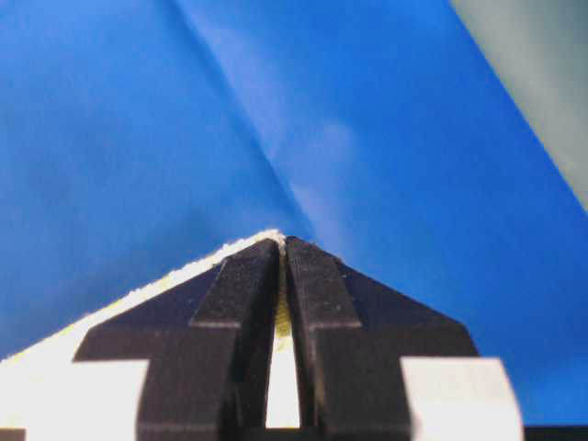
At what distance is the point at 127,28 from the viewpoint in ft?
1.033

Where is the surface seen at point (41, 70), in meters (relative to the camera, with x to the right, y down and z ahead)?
(-0.129, -0.083, 0.310)

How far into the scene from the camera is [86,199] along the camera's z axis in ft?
0.955

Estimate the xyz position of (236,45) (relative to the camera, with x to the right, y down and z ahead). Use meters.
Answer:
(-0.028, -0.095, 0.310)

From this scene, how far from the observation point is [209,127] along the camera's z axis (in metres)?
0.299

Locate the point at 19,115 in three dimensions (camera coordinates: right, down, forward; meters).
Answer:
(-0.138, -0.058, 0.303)

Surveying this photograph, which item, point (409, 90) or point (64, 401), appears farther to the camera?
point (409, 90)

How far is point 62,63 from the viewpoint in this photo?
31.0 cm

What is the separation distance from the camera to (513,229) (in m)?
0.282

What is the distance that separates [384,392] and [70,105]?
27.6 centimetres

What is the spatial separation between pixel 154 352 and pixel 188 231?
0.209 meters

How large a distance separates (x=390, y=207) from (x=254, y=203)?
65 mm

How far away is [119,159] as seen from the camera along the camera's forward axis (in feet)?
0.972

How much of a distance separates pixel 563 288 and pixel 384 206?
0.295 feet

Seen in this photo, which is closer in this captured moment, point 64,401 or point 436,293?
point 64,401

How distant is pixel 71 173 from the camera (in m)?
0.295

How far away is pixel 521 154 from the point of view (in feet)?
0.961

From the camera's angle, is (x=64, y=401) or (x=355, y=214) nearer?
(x=64, y=401)

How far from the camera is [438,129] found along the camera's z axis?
0.296 meters

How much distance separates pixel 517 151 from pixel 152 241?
18.3cm

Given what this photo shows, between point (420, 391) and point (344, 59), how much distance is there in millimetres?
258
